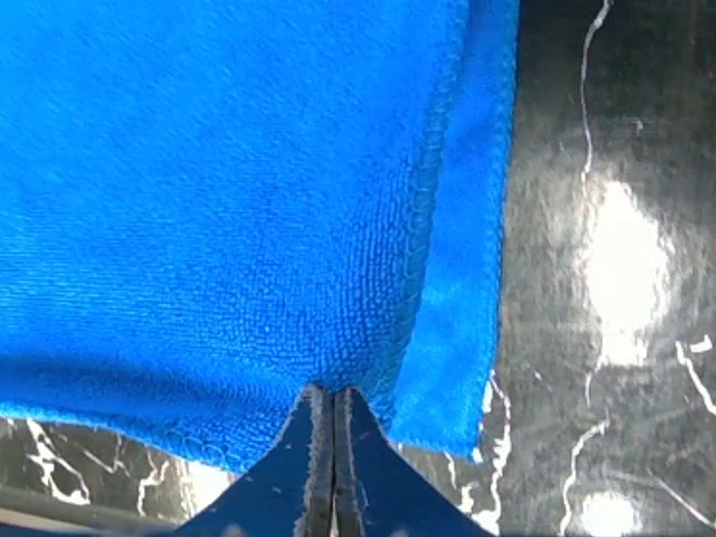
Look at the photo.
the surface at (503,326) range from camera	10.4 in.
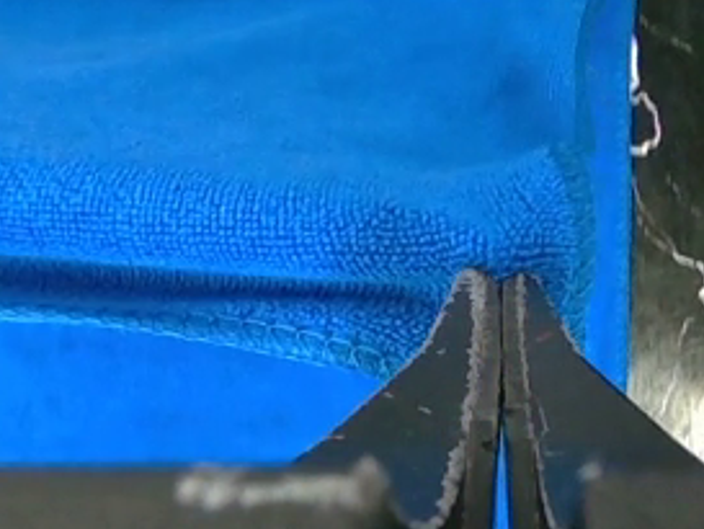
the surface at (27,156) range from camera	7.3 in.
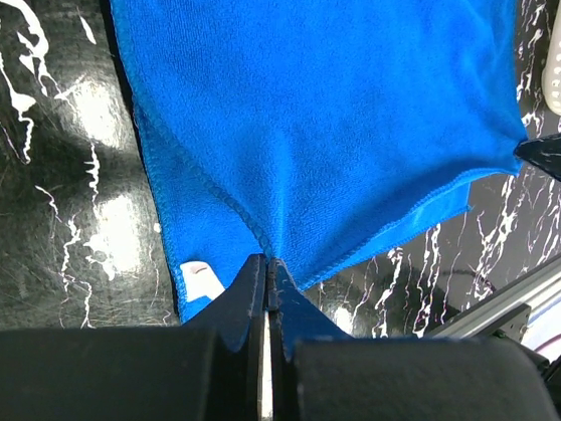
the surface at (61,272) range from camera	7.2 in.
